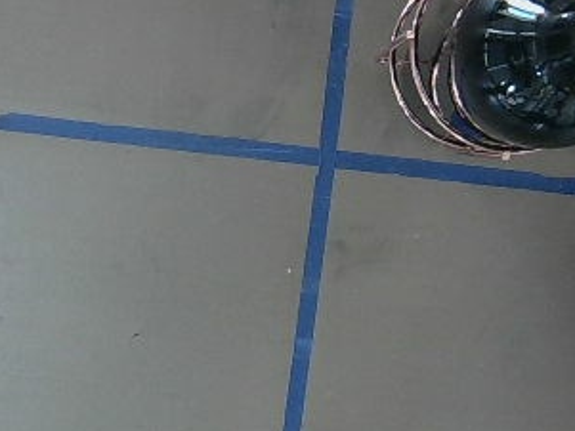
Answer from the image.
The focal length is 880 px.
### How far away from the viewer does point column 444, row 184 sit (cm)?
48.5 centimeters

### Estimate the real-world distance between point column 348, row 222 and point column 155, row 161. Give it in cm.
11.1 centimeters

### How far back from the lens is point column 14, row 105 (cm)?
47.6 centimeters

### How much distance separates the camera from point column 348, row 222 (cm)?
48.6 centimeters

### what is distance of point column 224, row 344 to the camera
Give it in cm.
49.2 centimeters

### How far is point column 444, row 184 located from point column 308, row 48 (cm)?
10.5 centimeters

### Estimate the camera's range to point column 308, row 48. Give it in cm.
47.5 centimeters

